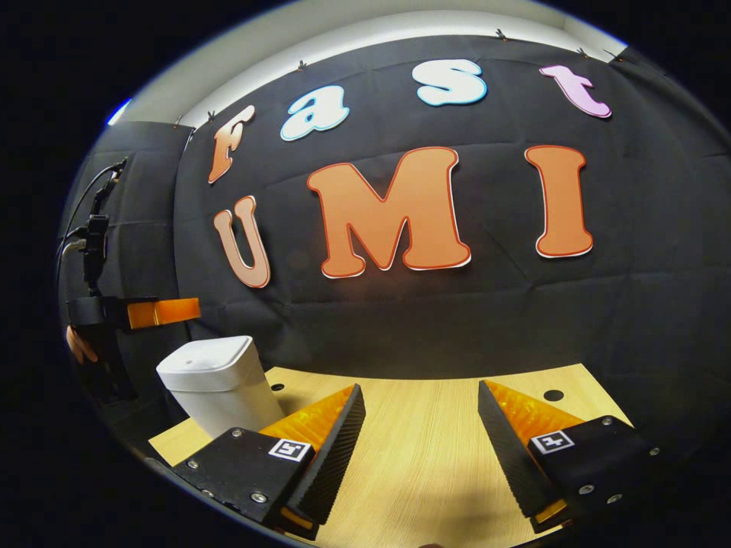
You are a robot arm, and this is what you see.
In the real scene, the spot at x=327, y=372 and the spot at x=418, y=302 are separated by 0.420m, point to point.
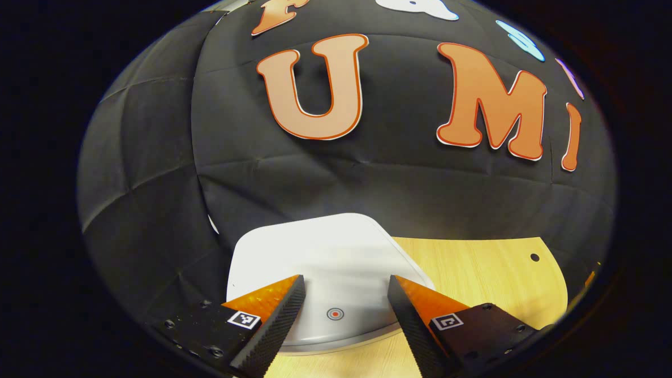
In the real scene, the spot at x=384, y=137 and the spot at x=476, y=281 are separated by 0.599m, point to point.
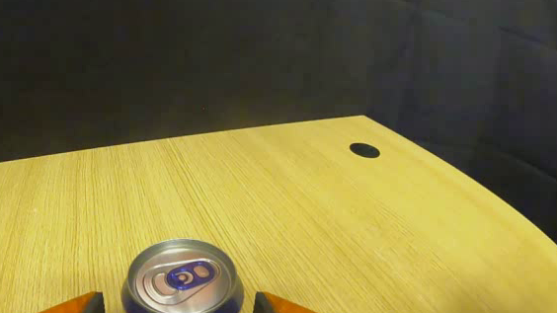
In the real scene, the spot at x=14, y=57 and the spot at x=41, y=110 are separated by 0.106m, point to point.
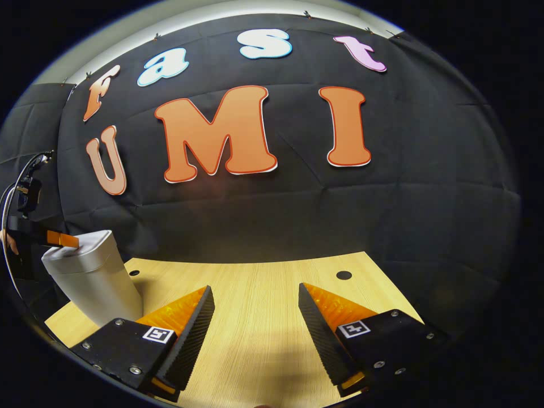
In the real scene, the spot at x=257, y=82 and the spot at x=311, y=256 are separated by 0.697m, point to point.
